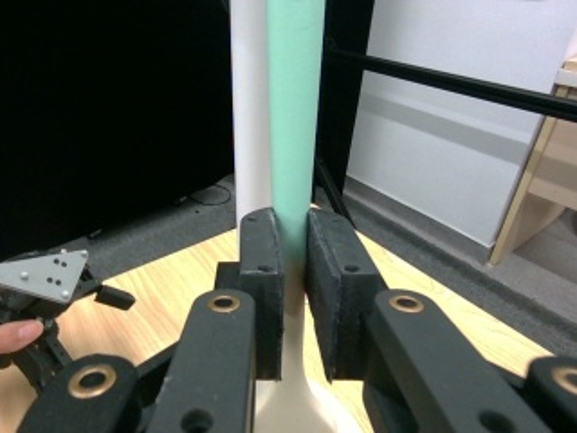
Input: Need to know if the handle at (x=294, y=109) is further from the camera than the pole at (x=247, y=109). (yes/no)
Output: No.
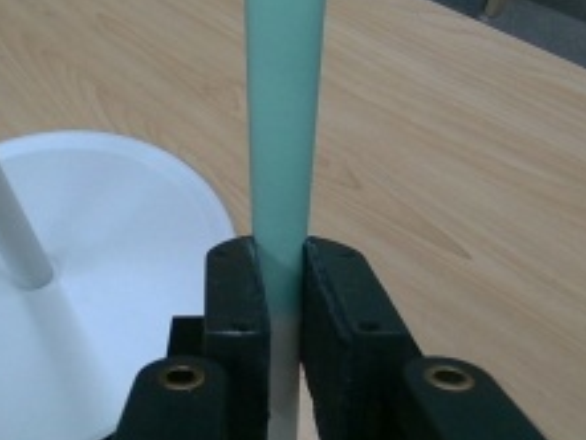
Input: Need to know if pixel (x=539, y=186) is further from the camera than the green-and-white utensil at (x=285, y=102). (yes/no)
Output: Yes.
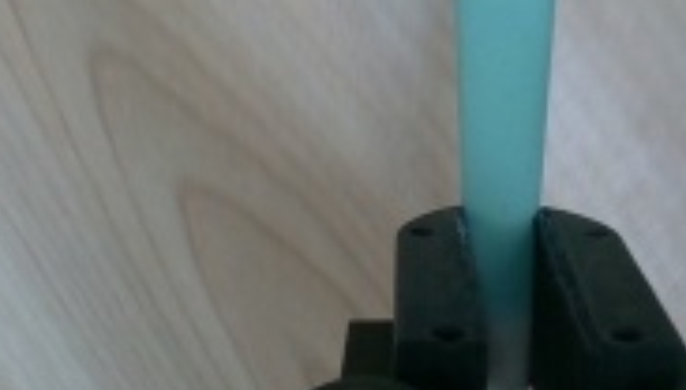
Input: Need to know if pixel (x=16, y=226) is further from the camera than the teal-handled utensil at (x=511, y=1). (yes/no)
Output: Yes.
